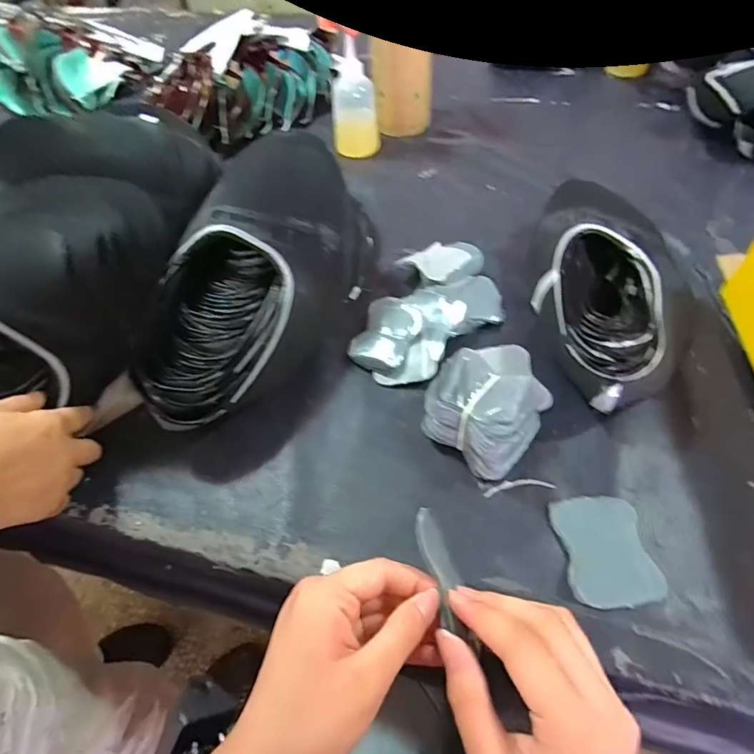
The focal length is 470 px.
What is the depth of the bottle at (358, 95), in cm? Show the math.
Edges: (347, 32), (357, 159)
True span ≈ 18.0 cm
Span in the image = √((357 - 347)² + (159 - 32)²) = 127 px
Distance from the camera = focal length · true span / span in the image = 470 · 18.0 / 127 = 66.6 cm
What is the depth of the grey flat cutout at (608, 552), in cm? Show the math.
Edges: (591, 496), (625, 608)
True span ≈ 8.8 cm
Span in the image = √((625 - 591)² + (608 - 496)²) = 117 px
Distance from the camera = focal length · true span / span in the image = 470 · 8.8 / 117 = 35.4 cm
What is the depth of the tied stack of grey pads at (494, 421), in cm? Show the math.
Edges: (521, 347), (441, 444)
True span ≈ 10.4 cm
Span in the image = √((521 - 441)² + (444 - 347)²) = 126 px
Distance from the camera = focal length · true span / span in the image = 470 · 10.4 / 126 = 38.8 cm
